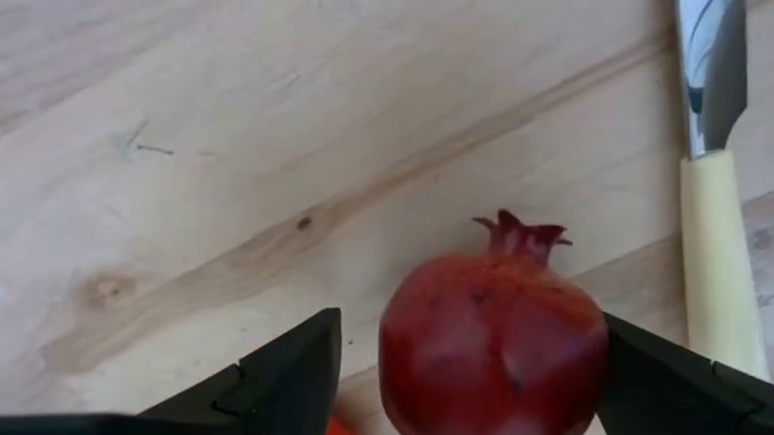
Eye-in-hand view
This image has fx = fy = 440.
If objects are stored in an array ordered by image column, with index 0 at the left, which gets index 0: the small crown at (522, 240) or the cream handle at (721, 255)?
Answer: The small crown.
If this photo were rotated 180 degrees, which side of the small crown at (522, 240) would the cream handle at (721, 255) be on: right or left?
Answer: Left.
